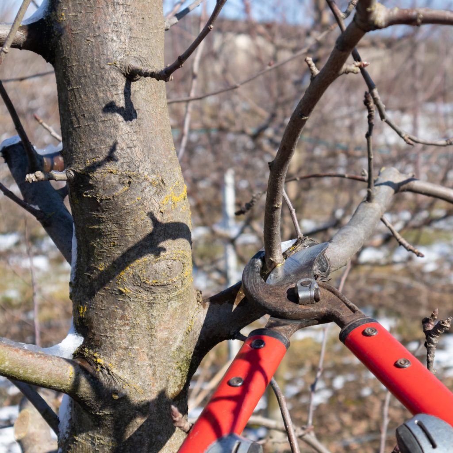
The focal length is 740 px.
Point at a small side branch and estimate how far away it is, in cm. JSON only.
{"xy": [370, 146], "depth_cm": 64.3}
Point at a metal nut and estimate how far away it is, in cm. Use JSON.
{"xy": [307, 291], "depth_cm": 54.8}
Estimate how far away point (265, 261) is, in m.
0.57
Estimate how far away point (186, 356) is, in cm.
55.7
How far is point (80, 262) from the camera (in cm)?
54.5
